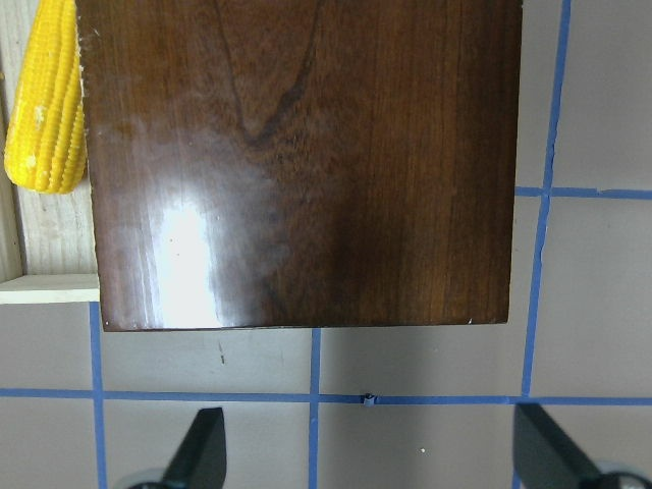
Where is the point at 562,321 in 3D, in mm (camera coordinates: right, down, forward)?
(262, 84, 529)

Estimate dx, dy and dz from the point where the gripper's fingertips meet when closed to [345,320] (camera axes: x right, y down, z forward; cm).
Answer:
(-0.1, -1.0, 14.2)

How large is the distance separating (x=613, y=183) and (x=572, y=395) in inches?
9.61

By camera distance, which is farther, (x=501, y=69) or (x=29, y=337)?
(x=29, y=337)

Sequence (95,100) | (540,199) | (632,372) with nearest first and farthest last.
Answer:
1. (95,100)
2. (540,199)
3. (632,372)

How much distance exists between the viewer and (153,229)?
289 mm

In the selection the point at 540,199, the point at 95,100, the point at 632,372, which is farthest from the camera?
the point at 632,372

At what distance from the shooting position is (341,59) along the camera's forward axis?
277 mm

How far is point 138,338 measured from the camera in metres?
0.523

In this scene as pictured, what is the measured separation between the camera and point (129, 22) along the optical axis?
27.0 cm

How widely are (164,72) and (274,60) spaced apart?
64 mm

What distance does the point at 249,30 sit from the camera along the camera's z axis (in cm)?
27.3

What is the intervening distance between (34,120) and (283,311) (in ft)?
0.707

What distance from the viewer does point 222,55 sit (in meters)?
0.275

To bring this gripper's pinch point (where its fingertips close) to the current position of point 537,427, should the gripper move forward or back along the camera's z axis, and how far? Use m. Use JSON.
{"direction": "back", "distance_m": 0.032}

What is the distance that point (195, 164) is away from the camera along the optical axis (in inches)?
11.20

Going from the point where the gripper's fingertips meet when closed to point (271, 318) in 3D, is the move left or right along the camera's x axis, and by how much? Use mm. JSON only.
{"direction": "left", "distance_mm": 49}

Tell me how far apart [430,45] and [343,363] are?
0.358 m

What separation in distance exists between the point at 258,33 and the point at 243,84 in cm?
3.0

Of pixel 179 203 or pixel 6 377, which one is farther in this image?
pixel 6 377

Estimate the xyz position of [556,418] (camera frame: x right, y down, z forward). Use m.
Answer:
(0.265, 0.200, 0.548)

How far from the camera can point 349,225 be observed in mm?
293

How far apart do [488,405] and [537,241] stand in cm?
19.6

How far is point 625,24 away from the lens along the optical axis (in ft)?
1.573

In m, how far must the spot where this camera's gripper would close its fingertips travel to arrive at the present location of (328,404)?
0.398

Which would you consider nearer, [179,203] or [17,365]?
[179,203]

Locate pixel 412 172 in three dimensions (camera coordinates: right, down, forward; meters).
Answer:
(0.051, -0.045, 0.289)
